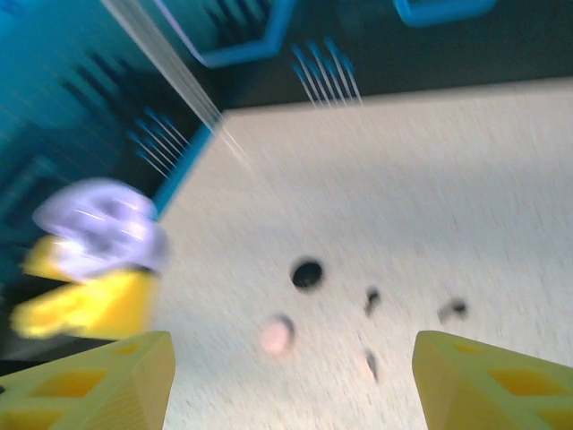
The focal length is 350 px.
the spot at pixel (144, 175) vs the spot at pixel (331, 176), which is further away The spot at pixel (144, 175).
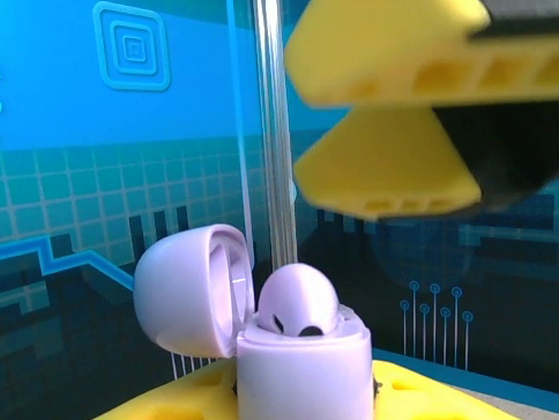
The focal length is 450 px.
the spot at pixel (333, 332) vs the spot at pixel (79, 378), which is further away The spot at pixel (79, 378).
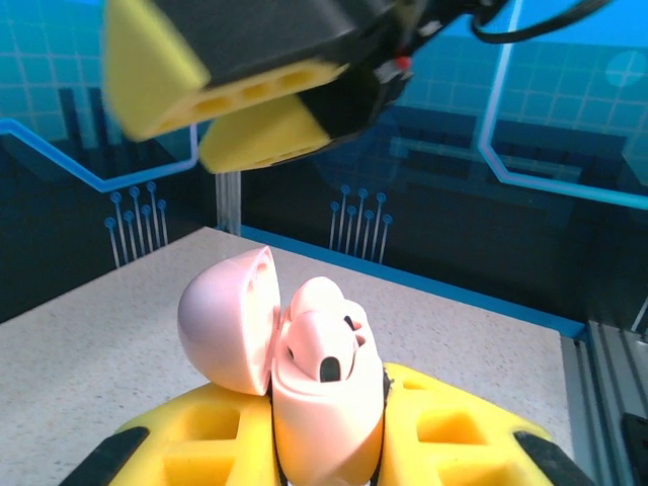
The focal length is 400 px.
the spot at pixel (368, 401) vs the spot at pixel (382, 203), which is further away The spot at pixel (382, 203).
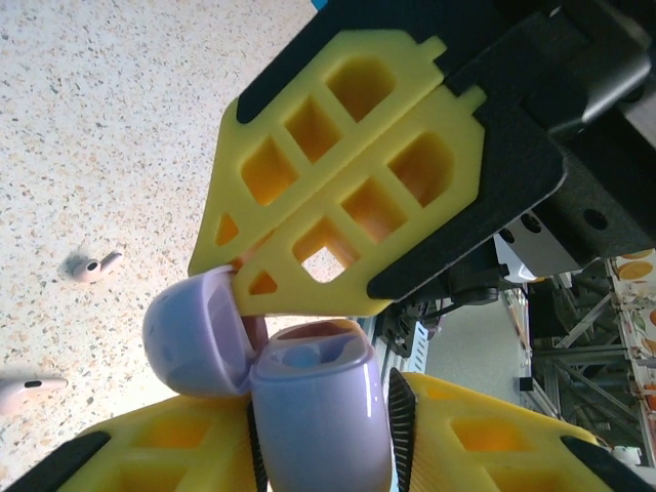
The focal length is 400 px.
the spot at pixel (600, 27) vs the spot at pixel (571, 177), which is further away The spot at pixel (571, 177).
